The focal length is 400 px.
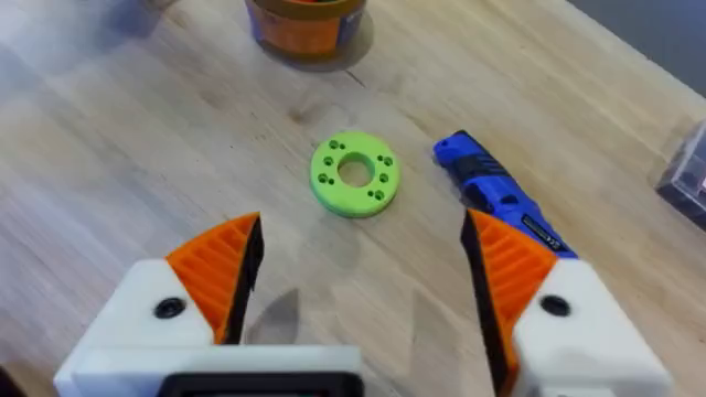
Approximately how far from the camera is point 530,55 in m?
0.509

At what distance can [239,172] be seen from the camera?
403mm

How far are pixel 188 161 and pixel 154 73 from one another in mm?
112

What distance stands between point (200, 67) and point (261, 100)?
0.078m

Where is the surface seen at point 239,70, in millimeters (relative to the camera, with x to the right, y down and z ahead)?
(-130, -135, 445)

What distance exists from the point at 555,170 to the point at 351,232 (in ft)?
0.801

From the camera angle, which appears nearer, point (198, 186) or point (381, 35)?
point (198, 186)

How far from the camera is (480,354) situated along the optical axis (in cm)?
37.2

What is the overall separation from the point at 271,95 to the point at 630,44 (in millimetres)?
482

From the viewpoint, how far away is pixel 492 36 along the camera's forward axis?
20.15 inches

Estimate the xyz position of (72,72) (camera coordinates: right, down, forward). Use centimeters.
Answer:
(-29.7, -12.5, 41.8)

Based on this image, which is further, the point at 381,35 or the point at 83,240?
the point at 381,35

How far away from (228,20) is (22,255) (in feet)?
1.031

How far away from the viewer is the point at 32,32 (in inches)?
16.87

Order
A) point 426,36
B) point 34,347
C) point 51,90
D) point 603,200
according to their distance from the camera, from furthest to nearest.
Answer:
point 426,36 > point 603,200 > point 51,90 > point 34,347

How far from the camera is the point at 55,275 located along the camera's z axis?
349mm

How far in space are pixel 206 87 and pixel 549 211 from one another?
392mm

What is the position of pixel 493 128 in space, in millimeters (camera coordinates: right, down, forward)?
(156, -74, 463)

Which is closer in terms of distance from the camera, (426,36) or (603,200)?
(603,200)

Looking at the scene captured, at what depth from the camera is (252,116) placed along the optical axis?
427 mm

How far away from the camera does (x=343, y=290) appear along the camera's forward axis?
0.377 meters

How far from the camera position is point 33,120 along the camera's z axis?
395 millimetres

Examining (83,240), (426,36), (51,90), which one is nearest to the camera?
(83,240)
